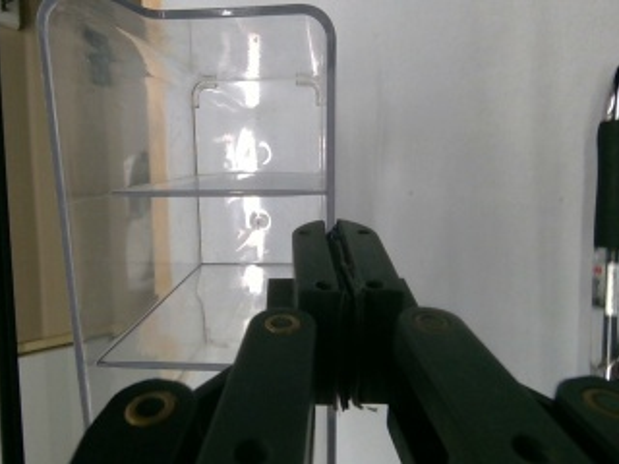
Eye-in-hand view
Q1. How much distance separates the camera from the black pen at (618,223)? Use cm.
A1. approximately 12.7 centimeters

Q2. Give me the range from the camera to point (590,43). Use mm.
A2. approximately 139 millimeters

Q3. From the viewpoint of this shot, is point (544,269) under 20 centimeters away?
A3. yes

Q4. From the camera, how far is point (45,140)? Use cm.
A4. approximately 124.0 centimeters

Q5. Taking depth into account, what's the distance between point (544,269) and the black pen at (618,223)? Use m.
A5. approximately 0.031 meters

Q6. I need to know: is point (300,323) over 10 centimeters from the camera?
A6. no

